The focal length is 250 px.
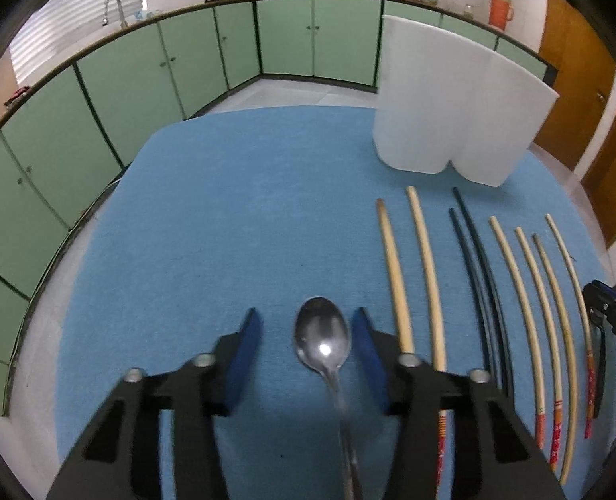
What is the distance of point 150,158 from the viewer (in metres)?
0.218

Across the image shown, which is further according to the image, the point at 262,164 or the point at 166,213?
the point at 262,164

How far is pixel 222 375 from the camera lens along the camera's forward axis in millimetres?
73

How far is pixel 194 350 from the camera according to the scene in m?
0.116

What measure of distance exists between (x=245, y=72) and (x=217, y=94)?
0.355 metres

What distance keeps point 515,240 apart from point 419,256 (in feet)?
0.345

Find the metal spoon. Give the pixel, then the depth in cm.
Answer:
[323, 345], 10.9 cm

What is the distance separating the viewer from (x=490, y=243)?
15.1cm

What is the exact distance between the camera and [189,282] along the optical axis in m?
0.138

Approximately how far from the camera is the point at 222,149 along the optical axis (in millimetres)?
212

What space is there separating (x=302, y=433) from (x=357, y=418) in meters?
0.028

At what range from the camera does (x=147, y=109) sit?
3.045 ft

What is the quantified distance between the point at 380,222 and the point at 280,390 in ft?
0.390

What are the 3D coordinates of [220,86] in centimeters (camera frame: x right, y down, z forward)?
(-59.8, -113.0, 132.7)

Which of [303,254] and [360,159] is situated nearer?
[303,254]

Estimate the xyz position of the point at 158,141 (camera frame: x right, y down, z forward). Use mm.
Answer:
(-180, -132, 235)

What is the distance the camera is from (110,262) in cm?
14.7
